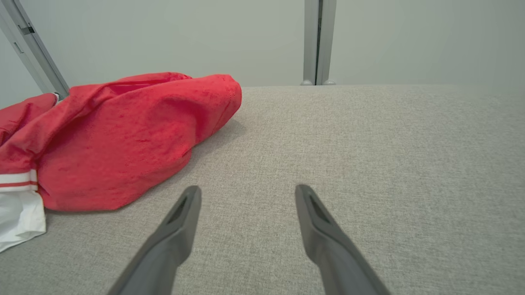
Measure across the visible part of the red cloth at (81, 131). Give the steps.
True span ≈ 11.1 cm
Opposite edges: (74, 87), (96, 209)
Apparent span = √((96 − 74)² + (209 − 87)²) = 124 px
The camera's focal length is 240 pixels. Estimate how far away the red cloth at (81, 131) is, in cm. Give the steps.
Distance from the camera = focal length × true span / apparent span = 240 × 11.1 / 124 = 21.5 cm
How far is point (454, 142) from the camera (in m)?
0.232
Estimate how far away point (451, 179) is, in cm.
19.8
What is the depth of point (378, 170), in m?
0.216
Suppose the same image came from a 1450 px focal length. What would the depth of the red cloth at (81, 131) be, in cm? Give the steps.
Distance from the camera = focal length × true span / apparent span = 1450 × 11.1 / 124 = 129.8 cm
